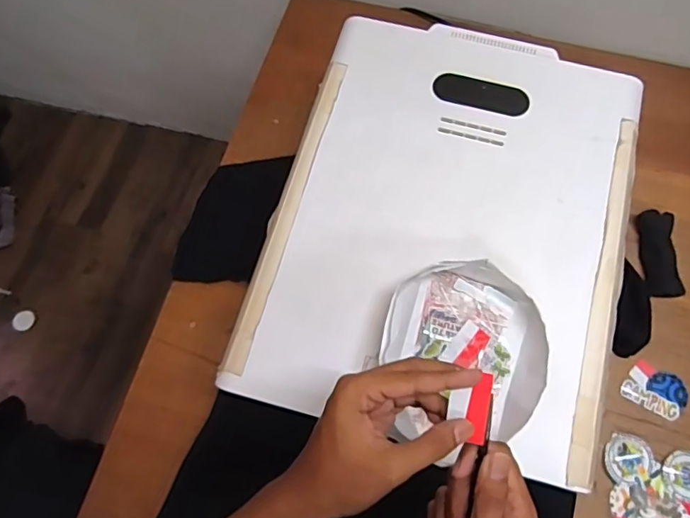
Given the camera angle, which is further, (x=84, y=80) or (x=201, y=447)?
(x=84, y=80)

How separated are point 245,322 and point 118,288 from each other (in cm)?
120.3

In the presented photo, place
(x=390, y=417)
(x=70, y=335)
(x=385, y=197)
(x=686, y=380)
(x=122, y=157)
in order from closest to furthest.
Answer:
(x=390, y=417) < (x=385, y=197) < (x=686, y=380) < (x=70, y=335) < (x=122, y=157)

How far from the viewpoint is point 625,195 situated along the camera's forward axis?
592 millimetres

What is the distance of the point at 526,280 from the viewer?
0.579 meters

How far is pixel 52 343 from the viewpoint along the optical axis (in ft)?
5.267

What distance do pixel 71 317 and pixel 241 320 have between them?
4.042 ft

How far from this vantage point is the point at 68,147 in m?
1.815

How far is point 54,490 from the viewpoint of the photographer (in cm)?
98.5

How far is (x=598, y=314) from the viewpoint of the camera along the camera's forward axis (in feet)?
1.834

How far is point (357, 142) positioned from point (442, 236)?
0.157 meters

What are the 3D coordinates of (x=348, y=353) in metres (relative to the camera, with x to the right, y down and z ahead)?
(0.005, 0.103, 0.589)

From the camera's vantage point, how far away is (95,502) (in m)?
0.693

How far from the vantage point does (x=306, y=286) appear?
0.603m

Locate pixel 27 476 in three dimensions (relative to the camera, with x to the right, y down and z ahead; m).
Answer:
(-0.543, 0.371, 0.972)

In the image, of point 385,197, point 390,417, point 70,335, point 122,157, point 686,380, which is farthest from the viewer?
point 122,157

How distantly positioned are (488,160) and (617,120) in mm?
172

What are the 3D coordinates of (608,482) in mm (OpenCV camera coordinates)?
(337, 284, 660)

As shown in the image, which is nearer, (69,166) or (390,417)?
(390,417)

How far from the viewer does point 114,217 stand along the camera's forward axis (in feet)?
5.634

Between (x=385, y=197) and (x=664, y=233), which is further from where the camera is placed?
(x=664, y=233)

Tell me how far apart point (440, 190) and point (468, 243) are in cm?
7.3

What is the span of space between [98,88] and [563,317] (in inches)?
69.80
